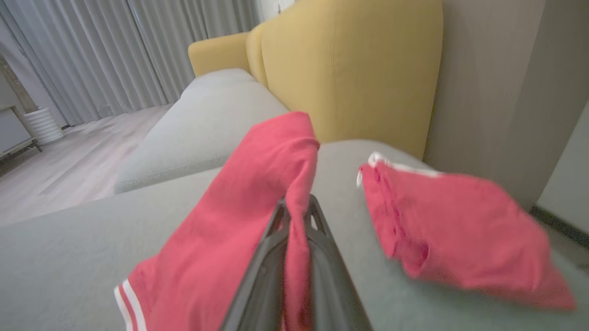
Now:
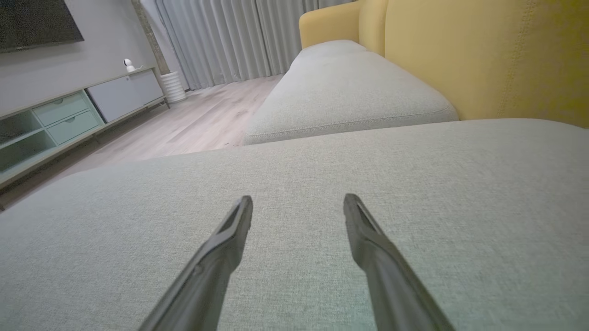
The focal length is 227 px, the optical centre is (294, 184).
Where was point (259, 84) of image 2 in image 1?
[154, 114]
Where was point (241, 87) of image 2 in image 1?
[133, 118]
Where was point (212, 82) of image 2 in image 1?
[97, 116]
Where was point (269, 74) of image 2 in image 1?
[166, 102]
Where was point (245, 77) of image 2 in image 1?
[138, 107]
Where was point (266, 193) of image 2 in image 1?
[103, 255]
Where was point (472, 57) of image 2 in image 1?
[311, 94]
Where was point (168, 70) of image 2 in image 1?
[35, 106]
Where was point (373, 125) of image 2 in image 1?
hidden
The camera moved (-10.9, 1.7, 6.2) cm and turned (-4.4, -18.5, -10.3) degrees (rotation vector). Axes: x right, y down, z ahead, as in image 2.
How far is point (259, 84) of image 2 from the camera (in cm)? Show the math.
Match in image 1: (154, 114)
Lens distortion: small
With the camera's turn undone = (154, 114) rotated by (4.4, 18.5, 10.3) degrees = (252, 88)
Disparity in x = 252 - 259 = -7 px, too small to triangulate
Depth by eye ≈ 302.6 cm
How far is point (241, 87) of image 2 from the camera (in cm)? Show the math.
Match in image 1: (133, 118)
Lens distortion: small
With the camera's turn undone = (133, 118) rotated by (4.4, 18.5, 10.3) degrees = (236, 91)
Disparity in x = 236 - 241 = -5 px, too small to triangulate
Depth by eye ≈ 310.4 cm
